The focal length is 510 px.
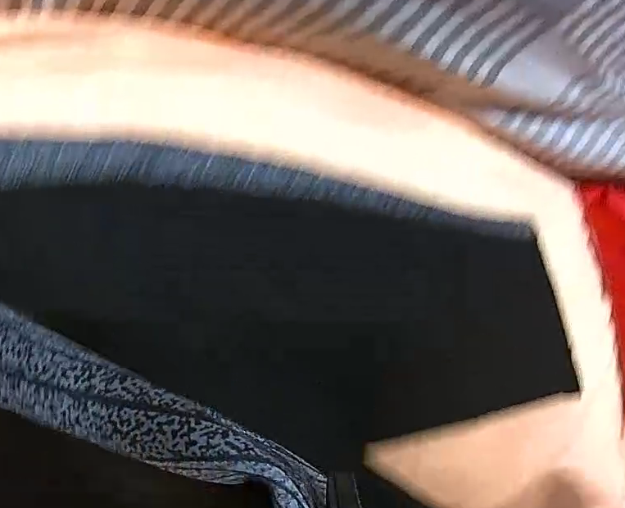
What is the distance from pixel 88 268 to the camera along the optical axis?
0.198 m

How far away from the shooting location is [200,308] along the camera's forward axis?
0.216 meters

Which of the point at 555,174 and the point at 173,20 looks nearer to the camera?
the point at 173,20

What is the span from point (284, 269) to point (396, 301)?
0.067 m

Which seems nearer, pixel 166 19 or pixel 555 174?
pixel 166 19

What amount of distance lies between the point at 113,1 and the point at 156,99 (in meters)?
0.067

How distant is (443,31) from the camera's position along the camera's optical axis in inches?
11.02

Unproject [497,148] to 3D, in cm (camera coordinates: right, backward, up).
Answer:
(14.2, -36.9, 8.6)

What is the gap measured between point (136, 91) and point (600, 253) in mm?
408

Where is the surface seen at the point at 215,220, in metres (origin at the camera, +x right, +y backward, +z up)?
(-0.045, -0.234, 0.016)

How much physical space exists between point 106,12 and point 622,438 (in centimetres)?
51.2

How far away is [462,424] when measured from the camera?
27.0 cm

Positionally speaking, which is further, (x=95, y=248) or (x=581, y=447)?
(x=581, y=447)

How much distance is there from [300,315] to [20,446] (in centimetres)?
13.9

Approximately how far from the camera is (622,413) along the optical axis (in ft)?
1.258

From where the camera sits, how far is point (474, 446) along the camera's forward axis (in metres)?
0.270

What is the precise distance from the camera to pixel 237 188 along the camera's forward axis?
246mm

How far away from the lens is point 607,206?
1.388 ft

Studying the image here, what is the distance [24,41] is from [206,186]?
0.420 ft

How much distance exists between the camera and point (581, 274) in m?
0.392

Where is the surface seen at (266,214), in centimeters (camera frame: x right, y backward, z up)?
(-2.2, -24.9, 2.0)
